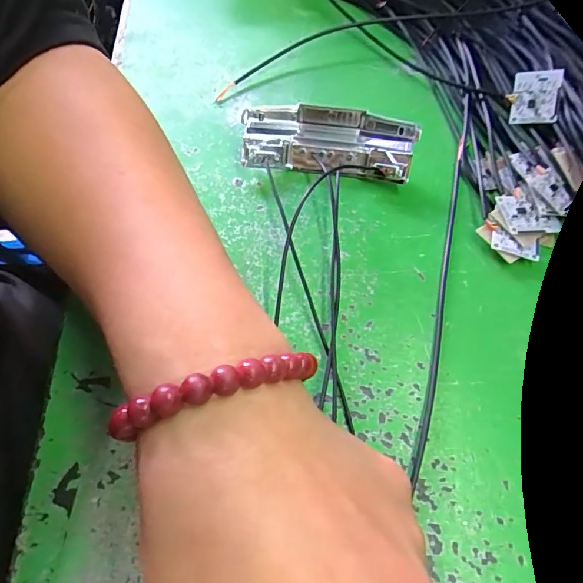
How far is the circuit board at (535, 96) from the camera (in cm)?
26.4
